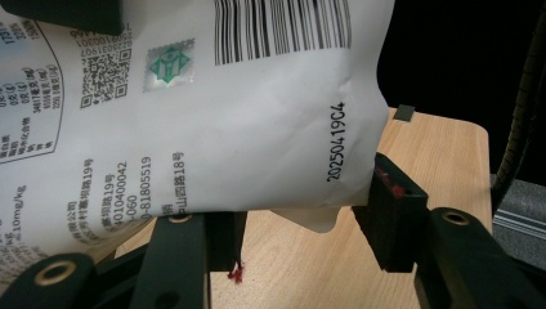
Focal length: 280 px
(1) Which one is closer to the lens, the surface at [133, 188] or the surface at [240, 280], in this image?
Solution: The surface at [133, 188]
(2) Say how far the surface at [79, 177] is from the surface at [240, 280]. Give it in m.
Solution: 0.15 m
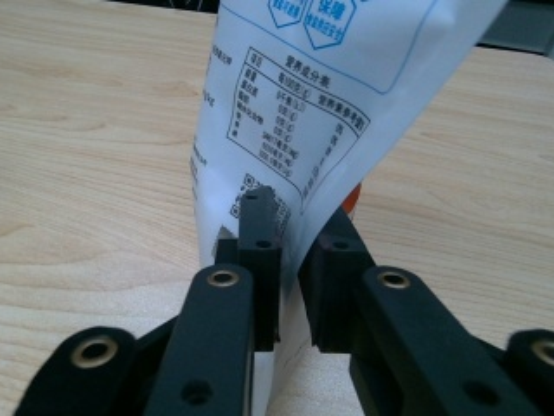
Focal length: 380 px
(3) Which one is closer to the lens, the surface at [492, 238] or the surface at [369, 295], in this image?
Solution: The surface at [369, 295]
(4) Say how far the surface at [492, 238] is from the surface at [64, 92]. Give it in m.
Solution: 0.32 m
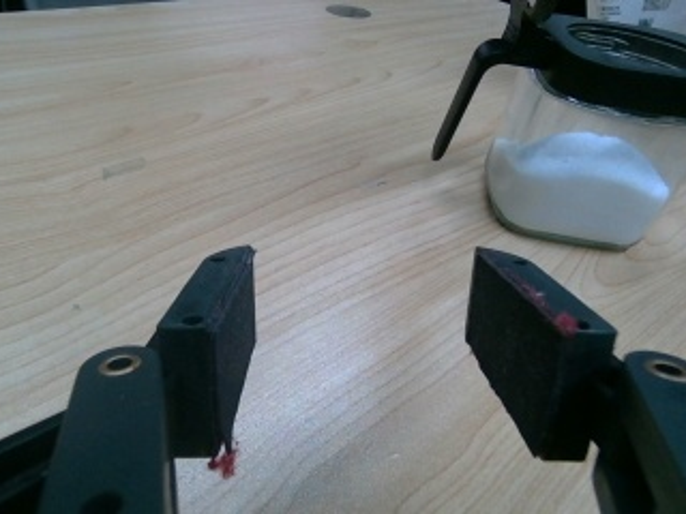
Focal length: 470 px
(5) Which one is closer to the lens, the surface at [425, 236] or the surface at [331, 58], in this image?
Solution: The surface at [425, 236]
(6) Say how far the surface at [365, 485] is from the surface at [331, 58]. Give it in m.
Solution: 0.34 m
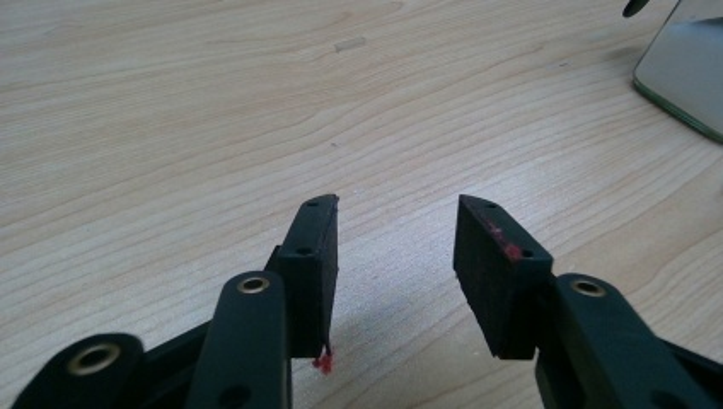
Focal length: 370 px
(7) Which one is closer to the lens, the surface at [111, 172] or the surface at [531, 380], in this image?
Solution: The surface at [531, 380]
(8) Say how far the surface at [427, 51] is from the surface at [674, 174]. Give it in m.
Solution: 0.14 m
